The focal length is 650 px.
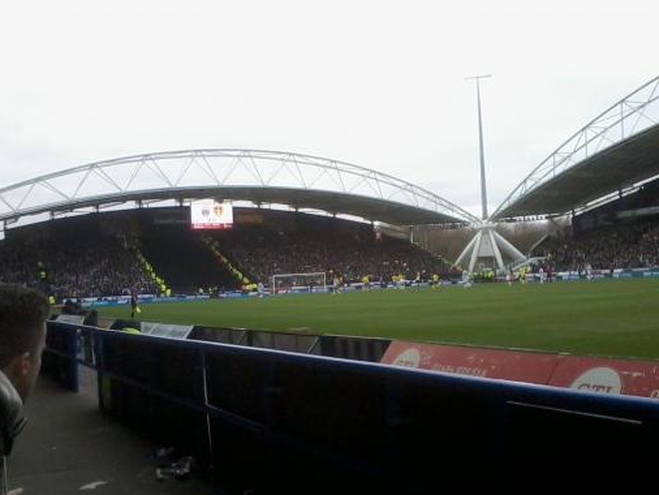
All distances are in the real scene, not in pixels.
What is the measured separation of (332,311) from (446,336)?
502 inches

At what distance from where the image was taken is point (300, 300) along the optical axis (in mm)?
43865

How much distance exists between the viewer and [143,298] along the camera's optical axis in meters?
54.7

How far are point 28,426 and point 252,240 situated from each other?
63.4 meters

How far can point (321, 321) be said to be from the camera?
81.2 feet

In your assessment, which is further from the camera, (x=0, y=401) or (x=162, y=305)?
(x=162, y=305)

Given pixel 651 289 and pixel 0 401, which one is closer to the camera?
pixel 0 401

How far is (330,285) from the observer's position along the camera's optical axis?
2446 inches

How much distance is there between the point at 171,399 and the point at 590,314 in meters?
16.6

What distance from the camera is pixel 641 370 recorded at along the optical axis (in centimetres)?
599

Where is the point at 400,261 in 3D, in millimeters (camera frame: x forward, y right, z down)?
(76338, 8313, 1601)

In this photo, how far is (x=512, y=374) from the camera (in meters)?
7.37

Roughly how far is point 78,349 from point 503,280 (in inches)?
2149

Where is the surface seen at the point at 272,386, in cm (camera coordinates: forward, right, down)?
(546, -47, 116)

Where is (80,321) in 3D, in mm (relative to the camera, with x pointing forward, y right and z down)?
(16536, -6262, 1849)

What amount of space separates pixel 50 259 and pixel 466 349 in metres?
58.3

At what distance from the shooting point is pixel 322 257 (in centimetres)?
7240

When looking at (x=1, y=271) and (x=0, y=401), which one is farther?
(x=1, y=271)

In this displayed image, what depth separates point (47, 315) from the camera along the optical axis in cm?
275

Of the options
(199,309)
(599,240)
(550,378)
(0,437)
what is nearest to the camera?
(0,437)

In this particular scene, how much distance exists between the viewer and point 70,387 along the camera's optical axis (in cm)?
1220

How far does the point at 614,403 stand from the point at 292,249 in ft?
228

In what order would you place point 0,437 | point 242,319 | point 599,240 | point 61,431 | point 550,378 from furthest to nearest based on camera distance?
point 599,240
point 242,319
point 61,431
point 550,378
point 0,437
